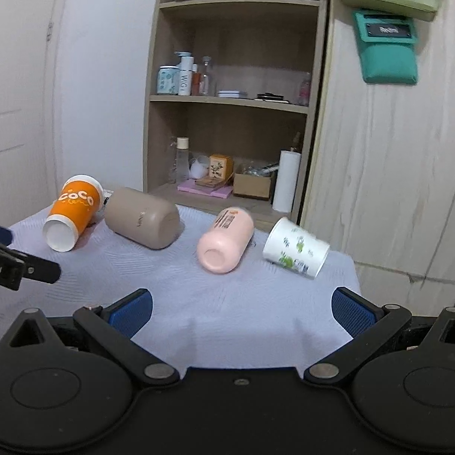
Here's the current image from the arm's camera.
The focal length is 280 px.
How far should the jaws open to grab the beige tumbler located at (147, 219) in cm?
7.3
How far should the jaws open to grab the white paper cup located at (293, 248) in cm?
6.0
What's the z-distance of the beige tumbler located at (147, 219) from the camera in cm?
37.7
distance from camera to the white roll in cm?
76.7
